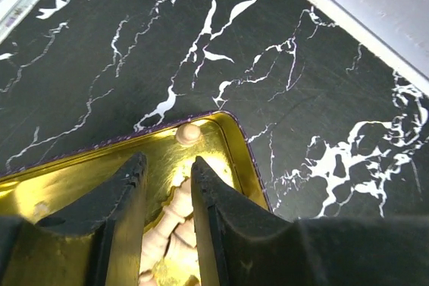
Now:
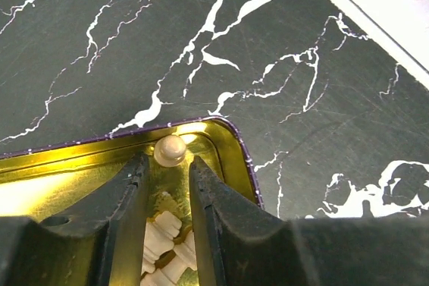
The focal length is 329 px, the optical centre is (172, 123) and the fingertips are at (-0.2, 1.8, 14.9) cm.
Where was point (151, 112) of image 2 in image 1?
[168, 103]
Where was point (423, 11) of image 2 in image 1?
out of view
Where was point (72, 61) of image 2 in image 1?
[103, 69]
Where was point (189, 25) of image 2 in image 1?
[191, 30]
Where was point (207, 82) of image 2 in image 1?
[209, 75]
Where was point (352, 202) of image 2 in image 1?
[327, 157]
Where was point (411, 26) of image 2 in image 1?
[371, 11]
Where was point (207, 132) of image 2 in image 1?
[214, 117]
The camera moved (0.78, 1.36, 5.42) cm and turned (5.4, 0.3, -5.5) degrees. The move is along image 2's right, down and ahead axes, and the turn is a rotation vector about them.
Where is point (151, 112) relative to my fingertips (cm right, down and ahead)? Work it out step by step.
In image 1: (168, 103)
Lens distortion: small
With the camera's turn undone = (168, 103) rotated by (-5.4, -0.3, 5.5) degrees = (167, 134)
Shift in y = 134 - 112 = 22 px
Pixels from centre = 134 - 123 = 11 px
Depth = (focal length · move down - pixels from centre · move ahead) / shift = (329 · 1.36 - 11 · 5.42) / 22 = (447.44 - 59.62) / 22 = 387.82 / 22 = 17.6 cm
Right of the camera = (x - centre x) · depth / focal length = (151 - 172) · 17.6 / 329 = -1.1 cm
Down from the camera = (y - centre y) · depth / focal length = (112 - 123) · 17.6 / 329 = -0.6 cm
From the fingertips = (right, down, depth) - fingertips = (-1.1, -0.6, 17.6) - (-0.2, 1.8, 14.9) = (-0.9, -2.4, 2.7) cm
Between the fingers? no
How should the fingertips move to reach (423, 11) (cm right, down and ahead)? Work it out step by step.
In image 1: out of view, so can't triangulate
Depth by eye ≈ 19.1 cm
Right of the camera ≈ 14.8 cm
Down from the camera ≈ -6.6 cm
From the fingertips = (right, down, depth) - fingertips = (14.8, -6.6, 19.1) - (-0.2, 1.8, 14.9) = (15.0, -8.4, 4.2) cm
Between the fingers? no
